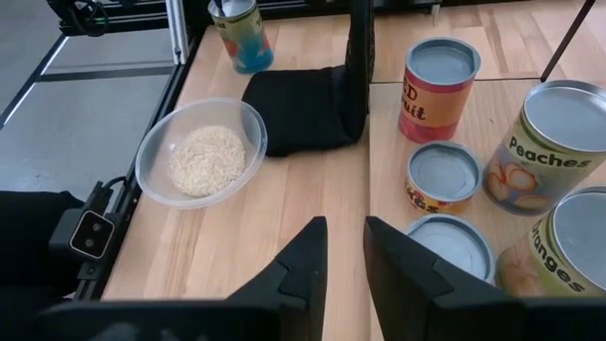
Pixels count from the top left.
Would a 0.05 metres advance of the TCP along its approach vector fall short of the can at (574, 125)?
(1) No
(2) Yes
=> 2
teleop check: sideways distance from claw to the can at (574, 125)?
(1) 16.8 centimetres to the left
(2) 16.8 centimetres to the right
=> 2
